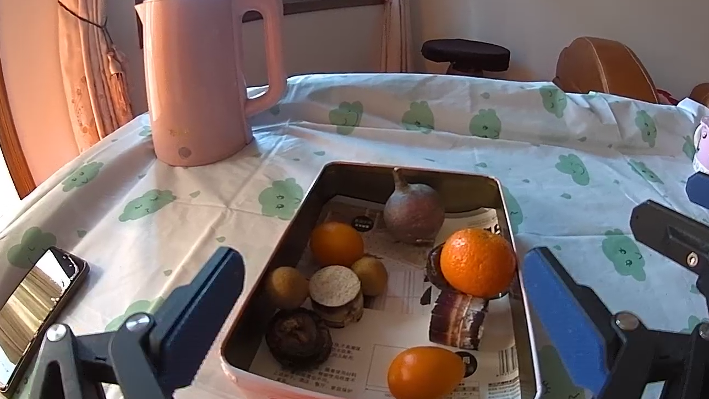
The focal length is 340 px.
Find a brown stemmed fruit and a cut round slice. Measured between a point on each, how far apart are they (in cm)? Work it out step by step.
Brown stemmed fruit: at (413, 211), depth ≈ 24.2 cm
Cut round slice: at (336, 286), depth ≈ 18.6 cm
Gap in the image plane ≈ 6.2 cm
Depth gap = 24.2 − 18.6 = 5.6 cm
Distance = √(gap in the image plane² + depth gap²) = √(6.2² + 5.6²) = 8.4 cm
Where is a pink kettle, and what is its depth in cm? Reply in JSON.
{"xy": [203, 74], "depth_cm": 33.9}
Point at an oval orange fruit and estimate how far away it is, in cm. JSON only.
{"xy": [424, 375], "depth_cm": 13.6}
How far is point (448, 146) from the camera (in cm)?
41.3
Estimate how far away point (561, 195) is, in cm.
32.2
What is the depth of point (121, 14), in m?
0.707
